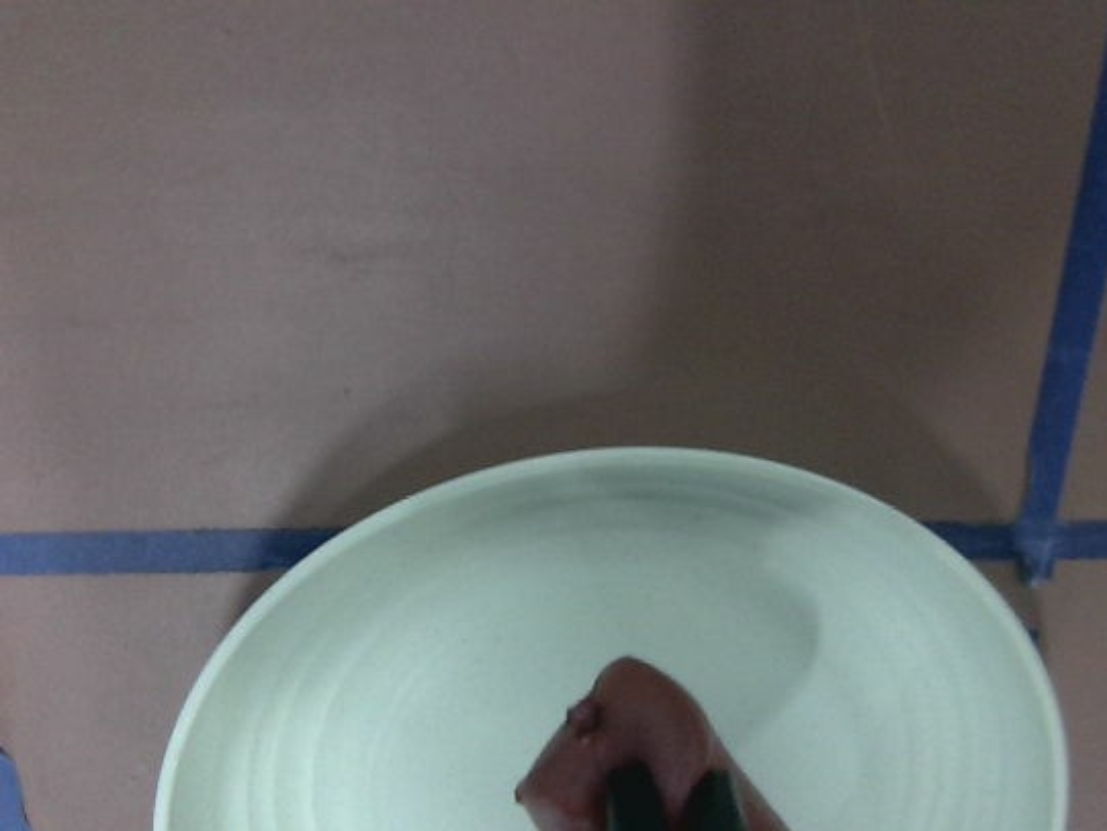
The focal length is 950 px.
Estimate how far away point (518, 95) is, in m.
0.173
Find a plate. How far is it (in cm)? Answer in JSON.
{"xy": [387, 717], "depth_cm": 21.3}
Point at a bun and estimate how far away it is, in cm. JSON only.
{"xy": [621, 746], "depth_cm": 15.1}
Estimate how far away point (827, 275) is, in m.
0.190
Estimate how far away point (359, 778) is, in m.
0.218
